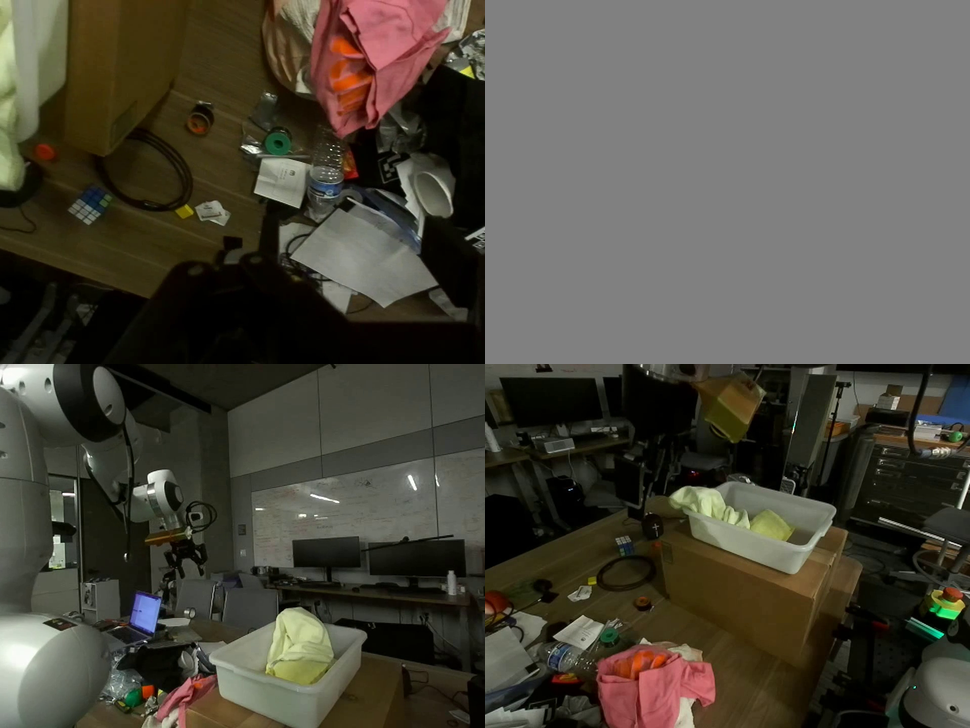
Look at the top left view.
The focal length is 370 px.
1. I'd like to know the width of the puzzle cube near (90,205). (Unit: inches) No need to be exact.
3 inches
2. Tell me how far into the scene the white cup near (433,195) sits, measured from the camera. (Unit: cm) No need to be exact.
65 centimetres
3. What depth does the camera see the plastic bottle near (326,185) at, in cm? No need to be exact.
70 centimetres
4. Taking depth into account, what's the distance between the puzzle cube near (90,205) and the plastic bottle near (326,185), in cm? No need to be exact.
52 centimetres
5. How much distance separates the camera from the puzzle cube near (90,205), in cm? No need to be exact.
82 centimetres
